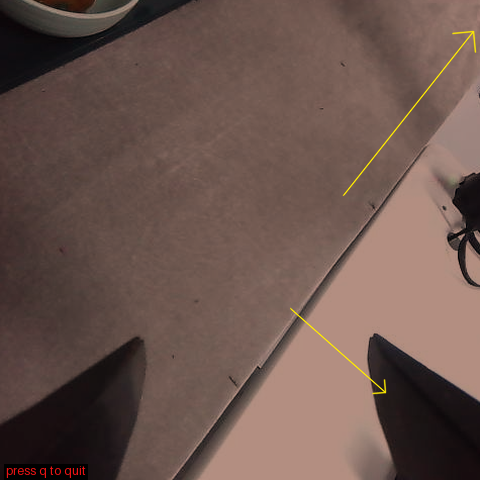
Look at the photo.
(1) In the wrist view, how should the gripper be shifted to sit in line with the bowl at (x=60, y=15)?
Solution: 0.124 metres to the left, 0.100 metres up
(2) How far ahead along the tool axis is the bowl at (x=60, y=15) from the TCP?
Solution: 0.210 metres
